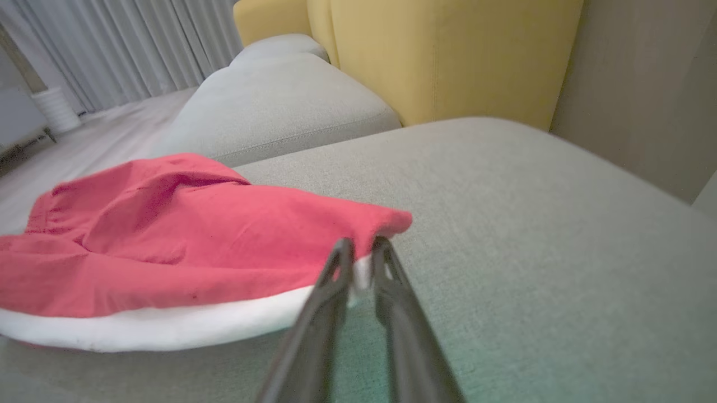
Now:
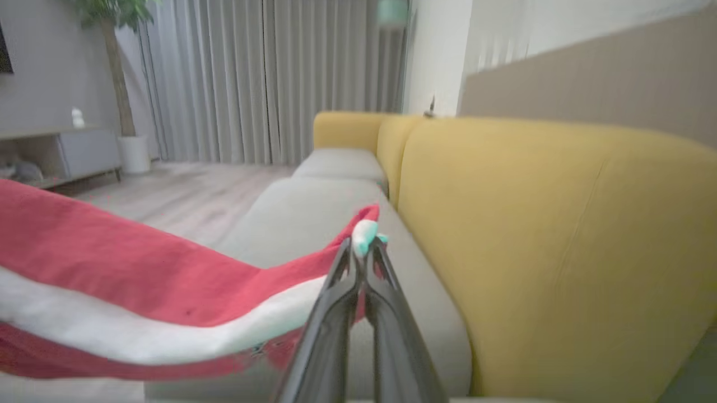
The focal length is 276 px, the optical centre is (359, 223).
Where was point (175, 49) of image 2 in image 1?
out of view
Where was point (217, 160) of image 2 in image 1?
[147, 94]
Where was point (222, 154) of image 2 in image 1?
[149, 86]
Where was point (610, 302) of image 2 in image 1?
[480, 28]
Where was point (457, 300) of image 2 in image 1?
[389, 104]
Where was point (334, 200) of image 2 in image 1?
[270, 68]
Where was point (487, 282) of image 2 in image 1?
[400, 66]
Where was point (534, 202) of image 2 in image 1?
out of view
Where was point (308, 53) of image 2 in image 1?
out of view
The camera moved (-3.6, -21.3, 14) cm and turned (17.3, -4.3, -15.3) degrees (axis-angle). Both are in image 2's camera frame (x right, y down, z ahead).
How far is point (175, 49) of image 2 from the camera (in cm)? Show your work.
In image 1: out of view, so can't triangulate
Depth by eye: about 291.9 cm
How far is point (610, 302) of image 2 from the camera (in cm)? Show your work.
In image 1: (480, 28)
Lens distortion: too large to triangulate
Depth by eye: about 34.9 cm
